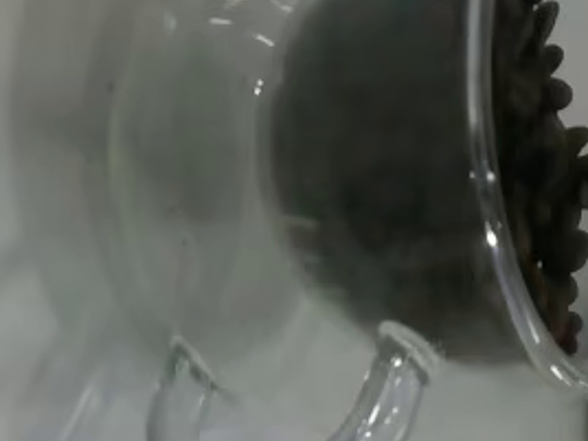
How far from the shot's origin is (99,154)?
24.1 cm

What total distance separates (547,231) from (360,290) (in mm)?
40

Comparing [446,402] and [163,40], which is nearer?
[163,40]

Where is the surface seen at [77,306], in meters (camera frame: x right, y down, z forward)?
(-0.037, 0.015, 0.233)

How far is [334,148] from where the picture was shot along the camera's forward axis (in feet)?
0.693

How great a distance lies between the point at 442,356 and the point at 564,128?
6.2 centimetres

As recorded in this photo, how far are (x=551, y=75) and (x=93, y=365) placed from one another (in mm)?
98

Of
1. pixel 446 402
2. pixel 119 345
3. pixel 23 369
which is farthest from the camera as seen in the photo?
pixel 446 402

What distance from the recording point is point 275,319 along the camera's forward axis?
0.926ft

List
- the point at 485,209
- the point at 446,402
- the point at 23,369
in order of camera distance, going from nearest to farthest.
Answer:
1. the point at 485,209
2. the point at 23,369
3. the point at 446,402

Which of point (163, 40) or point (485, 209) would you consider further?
point (163, 40)

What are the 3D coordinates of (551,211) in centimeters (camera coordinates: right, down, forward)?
(4.5, -0.2, 23.5)

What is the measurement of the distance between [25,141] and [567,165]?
95 millimetres

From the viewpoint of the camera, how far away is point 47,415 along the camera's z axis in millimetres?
225

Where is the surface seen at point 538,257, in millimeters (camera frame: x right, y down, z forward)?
(41, 6, 225)

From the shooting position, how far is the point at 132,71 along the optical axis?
9.82 inches

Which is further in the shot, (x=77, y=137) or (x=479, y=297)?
(x=77, y=137)

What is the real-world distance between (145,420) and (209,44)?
7.4 cm

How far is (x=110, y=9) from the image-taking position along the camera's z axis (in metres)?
0.249

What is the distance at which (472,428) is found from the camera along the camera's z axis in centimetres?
36.0

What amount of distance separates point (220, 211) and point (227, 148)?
0.041ft

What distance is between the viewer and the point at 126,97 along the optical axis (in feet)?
0.810

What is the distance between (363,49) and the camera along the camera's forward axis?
0.690 feet
